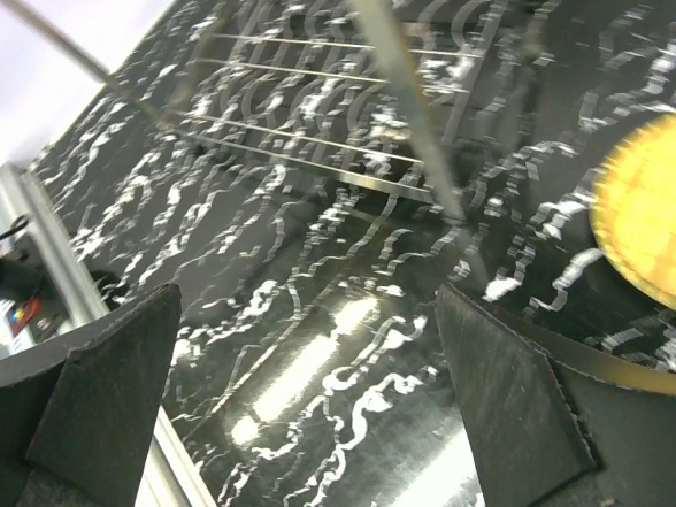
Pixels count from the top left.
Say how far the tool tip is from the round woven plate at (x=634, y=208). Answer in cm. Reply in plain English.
Straight-line range from the fingertips to the round woven plate at (x=634, y=208): 35.1 cm.
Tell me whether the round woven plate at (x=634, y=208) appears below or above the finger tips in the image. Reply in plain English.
In the image, the round woven plate at (x=634, y=208) is above the finger tips.
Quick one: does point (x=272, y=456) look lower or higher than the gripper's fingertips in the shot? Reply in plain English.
Point (x=272, y=456) is lower in the shot.
